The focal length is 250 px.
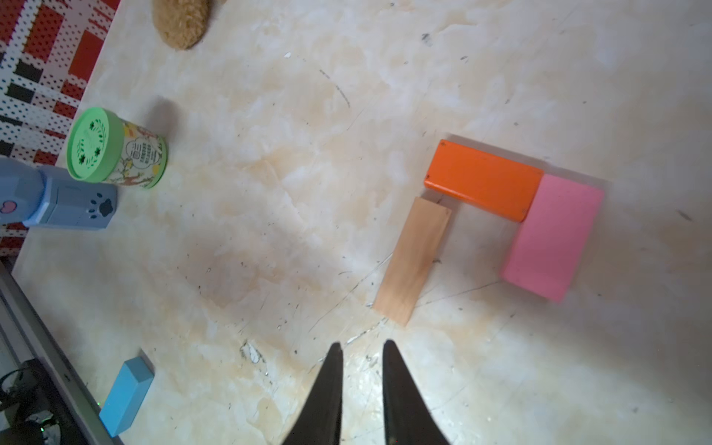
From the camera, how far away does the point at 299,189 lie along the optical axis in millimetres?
210

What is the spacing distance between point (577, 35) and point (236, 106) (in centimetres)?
27.1

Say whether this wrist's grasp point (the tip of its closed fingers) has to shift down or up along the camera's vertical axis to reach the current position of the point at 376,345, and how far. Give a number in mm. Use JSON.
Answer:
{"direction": "down", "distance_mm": 32}

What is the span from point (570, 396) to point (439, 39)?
224 mm

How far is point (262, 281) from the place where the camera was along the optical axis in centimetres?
21.2

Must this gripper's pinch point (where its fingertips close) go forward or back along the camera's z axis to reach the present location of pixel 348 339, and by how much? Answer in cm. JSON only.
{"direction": "forward", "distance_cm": 8.5}

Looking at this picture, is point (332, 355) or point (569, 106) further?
point (569, 106)

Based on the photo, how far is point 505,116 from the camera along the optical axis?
162mm

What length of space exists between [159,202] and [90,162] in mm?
60

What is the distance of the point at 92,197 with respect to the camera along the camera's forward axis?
27.5 centimetres

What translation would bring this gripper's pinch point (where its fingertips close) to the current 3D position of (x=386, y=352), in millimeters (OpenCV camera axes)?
(15, 19, 44)

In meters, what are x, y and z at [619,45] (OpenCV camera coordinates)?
(0.153, -0.094, 0.145)

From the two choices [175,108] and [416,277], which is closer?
[416,277]

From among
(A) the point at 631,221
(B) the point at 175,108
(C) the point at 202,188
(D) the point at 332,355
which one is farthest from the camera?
(B) the point at 175,108

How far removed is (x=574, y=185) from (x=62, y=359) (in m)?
0.52

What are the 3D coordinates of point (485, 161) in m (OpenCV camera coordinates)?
(0.076, -0.032, 0.149)

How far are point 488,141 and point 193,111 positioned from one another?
0.946 feet

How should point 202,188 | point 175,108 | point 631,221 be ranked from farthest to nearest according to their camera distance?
point 175,108 > point 202,188 > point 631,221

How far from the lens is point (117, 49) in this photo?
33.4 cm

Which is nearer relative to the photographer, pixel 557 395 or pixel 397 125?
pixel 557 395

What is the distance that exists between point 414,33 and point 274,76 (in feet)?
0.42

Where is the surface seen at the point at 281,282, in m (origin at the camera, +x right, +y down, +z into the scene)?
(-0.063, 0.049, 0.205)

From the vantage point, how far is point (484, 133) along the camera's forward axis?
0.541 feet

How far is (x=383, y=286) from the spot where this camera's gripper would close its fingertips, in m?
0.07

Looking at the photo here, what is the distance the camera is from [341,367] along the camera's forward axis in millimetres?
87

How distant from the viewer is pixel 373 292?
178 mm

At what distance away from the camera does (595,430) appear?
5.12 inches
